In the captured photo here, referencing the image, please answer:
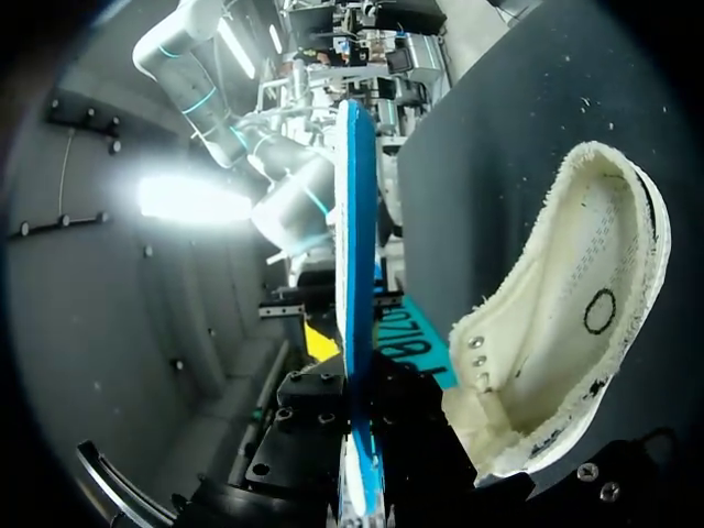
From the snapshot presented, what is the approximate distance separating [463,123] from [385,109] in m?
3.030

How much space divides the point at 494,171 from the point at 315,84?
2.103m

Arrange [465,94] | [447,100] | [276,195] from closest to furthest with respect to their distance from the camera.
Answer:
[465,94], [447,100], [276,195]

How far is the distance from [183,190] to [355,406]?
2.445 m

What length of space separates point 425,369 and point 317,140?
7.565ft

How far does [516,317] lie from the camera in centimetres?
11.3

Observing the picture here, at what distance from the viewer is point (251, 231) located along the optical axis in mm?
4589

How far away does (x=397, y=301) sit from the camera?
0.722ft

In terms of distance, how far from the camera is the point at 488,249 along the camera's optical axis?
0.755 feet

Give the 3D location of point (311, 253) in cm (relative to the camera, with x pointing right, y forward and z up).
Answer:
(-6.3, 31.2, 2.2)

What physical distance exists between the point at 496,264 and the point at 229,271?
4.282 meters

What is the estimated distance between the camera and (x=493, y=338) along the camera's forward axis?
11.7cm

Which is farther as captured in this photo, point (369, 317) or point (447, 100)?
point (447, 100)

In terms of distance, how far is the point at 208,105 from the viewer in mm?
356

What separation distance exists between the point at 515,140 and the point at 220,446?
360.6cm

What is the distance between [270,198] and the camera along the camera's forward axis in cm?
33.4

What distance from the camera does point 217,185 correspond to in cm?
308.6

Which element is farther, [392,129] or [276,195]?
[392,129]

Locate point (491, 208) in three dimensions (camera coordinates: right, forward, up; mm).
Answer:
(143, 215, 66)

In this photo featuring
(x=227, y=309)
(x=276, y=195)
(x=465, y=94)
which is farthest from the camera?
(x=227, y=309)

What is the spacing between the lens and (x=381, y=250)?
1310 mm

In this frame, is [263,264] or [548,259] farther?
[263,264]

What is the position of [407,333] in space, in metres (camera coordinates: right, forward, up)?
(0.096, 0.435, -0.124)
